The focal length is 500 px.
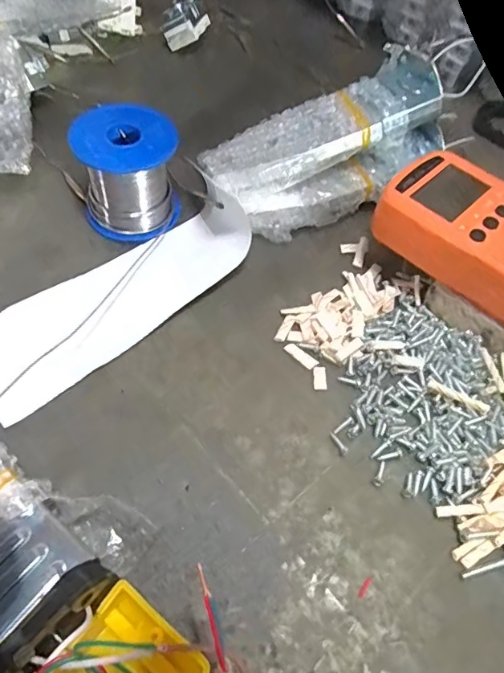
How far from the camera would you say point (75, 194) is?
0.349m

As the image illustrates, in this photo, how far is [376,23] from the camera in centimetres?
51.6

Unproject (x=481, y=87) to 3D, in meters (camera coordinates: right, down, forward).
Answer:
(0.207, -0.225, 0.450)

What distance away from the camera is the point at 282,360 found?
0.296m

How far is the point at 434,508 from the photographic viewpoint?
254 millimetres

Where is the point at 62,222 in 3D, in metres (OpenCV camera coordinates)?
(-0.127, -0.076, 0.333)

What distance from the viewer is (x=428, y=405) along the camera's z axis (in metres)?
0.283

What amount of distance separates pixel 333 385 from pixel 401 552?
0.093 meters

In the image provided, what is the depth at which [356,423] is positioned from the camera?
10.82 inches

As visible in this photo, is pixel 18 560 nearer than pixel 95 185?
Yes

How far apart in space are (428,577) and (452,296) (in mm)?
154

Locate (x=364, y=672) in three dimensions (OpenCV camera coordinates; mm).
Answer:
(49, 146, 217)

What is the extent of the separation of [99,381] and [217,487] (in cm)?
8.9

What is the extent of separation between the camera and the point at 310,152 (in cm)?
32.9

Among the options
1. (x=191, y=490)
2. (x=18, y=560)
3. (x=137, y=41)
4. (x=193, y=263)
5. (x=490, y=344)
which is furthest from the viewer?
(x=137, y=41)

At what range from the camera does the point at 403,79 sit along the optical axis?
36.2 centimetres

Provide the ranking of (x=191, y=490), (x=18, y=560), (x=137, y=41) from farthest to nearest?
1. (x=137, y=41)
2. (x=191, y=490)
3. (x=18, y=560)

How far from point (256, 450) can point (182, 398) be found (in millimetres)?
50

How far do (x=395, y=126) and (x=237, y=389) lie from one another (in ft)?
0.683

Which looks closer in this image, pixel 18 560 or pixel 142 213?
pixel 18 560

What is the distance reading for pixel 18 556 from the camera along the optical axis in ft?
0.664

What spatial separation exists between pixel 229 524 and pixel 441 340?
0.164 m

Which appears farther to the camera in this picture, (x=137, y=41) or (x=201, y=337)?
(x=137, y=41)
